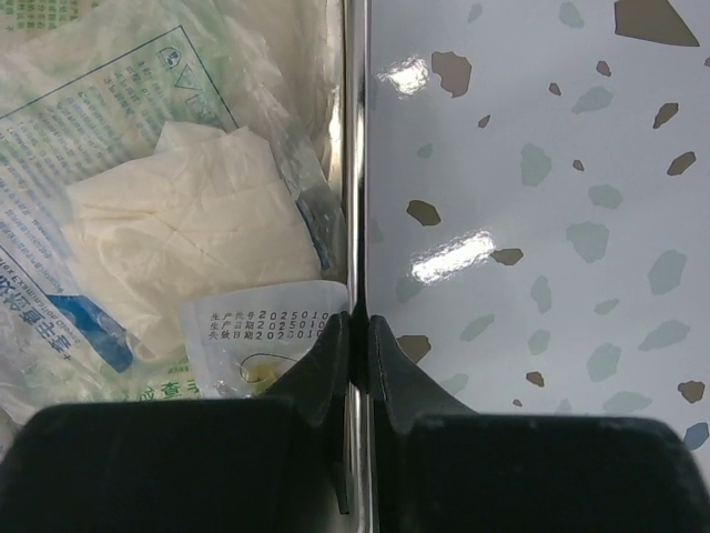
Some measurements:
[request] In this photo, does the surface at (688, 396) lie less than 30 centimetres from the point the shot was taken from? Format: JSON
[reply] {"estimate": true}
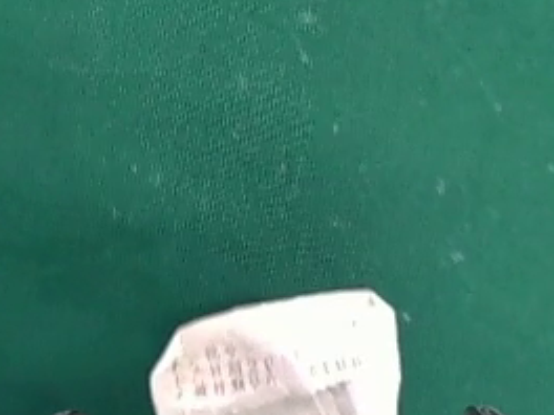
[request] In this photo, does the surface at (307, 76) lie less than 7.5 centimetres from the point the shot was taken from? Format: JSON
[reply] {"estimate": false}
